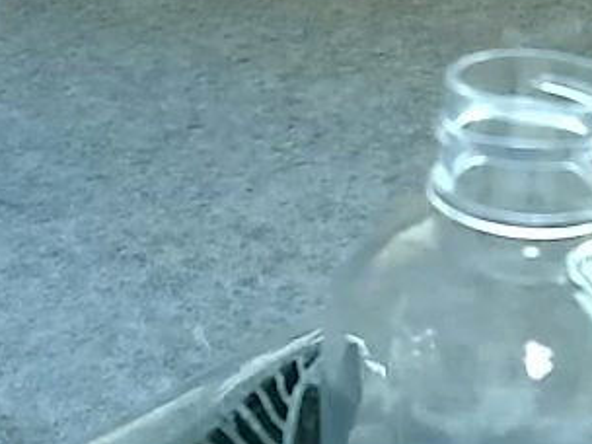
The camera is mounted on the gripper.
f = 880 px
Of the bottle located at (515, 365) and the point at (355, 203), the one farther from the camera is the point at (355, 203).
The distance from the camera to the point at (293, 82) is 42.0 cm.
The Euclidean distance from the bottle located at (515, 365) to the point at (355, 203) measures 23.9 cm.
